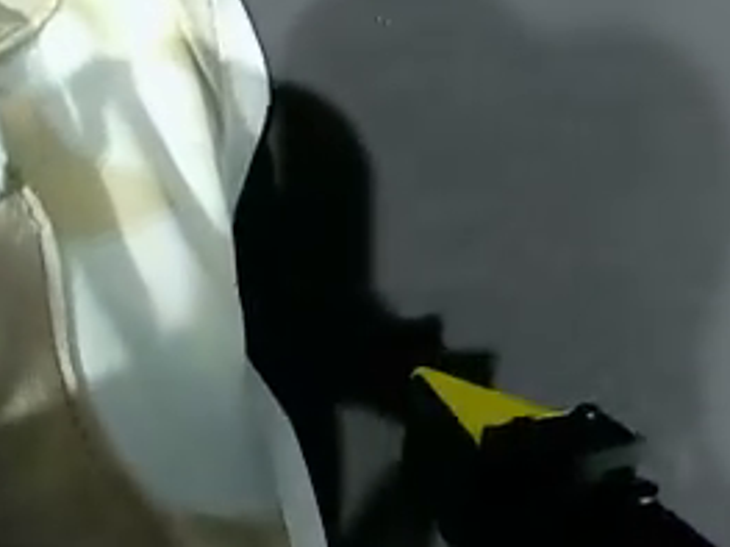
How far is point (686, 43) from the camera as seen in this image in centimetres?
15.8

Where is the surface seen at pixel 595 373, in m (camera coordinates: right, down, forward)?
(0.071, 0.032, 0.170)

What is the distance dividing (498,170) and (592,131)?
3.2 centimetres

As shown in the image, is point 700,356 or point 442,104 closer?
point 442,104

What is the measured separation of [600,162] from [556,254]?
2.9 centimetres

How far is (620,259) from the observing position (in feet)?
0.54

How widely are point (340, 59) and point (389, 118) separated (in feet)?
0.07

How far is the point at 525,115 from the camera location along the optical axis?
156 mm

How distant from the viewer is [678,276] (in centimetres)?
16.9

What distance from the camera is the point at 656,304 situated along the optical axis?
0.17m

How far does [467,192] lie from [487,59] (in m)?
0.04

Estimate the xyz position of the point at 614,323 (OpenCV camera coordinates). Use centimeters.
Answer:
(7.6, 1.8, 16.8)

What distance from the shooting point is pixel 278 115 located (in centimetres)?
14.9

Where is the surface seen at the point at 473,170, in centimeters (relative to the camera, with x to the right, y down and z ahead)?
(3.0, -2.7, 15.6)

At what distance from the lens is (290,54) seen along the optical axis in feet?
0.48

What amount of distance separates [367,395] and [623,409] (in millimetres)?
83

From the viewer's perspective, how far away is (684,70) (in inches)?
6.28

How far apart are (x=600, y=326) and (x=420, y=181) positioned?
71mm

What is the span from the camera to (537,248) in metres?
0.16
